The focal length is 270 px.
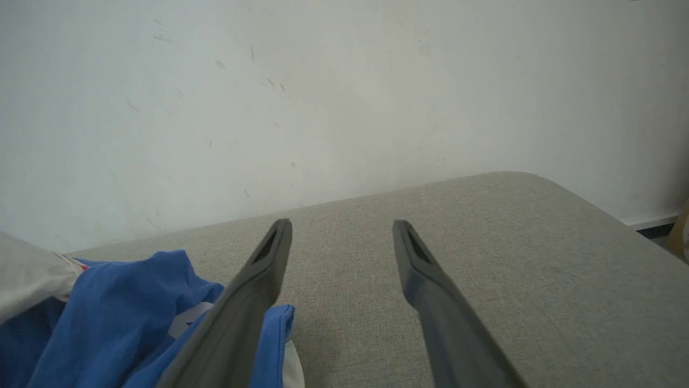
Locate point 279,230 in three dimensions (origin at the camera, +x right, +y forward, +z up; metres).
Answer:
(-0.023, 0.098, -0.014)

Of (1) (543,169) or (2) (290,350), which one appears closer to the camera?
(2) (290,350)

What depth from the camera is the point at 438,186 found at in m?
0.439

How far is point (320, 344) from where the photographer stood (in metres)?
0.226

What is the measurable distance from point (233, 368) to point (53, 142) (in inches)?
30.73

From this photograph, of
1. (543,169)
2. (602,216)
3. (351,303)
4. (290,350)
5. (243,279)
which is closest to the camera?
(243,279)

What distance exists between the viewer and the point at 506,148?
0.532m

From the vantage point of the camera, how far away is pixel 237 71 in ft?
1.574

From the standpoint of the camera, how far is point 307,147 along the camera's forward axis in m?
0.546

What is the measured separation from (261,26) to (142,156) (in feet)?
1.220

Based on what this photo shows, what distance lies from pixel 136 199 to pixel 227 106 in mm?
329

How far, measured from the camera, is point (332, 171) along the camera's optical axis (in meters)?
0.569

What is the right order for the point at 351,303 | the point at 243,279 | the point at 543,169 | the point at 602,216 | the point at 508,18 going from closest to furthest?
the point at 243,279 → the point at 351,303 → the point at 602,216 → the point at 508,18 → the point at 543,169

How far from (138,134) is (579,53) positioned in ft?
2.770

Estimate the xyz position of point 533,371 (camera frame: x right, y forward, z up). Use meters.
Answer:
(0.134, 0.179, -0.125)

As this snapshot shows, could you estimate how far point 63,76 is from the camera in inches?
19.08

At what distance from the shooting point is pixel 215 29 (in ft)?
1.471

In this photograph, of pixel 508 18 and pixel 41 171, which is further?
pixel 41 171

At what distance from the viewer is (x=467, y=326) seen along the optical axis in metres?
0.064

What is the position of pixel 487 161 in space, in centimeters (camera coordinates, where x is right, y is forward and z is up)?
(30.1, 54.6, 6.3)

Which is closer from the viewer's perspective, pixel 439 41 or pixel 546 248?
pixel 546 248

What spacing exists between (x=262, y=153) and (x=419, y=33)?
1.203 ft

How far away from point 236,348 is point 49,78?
0.732 meters
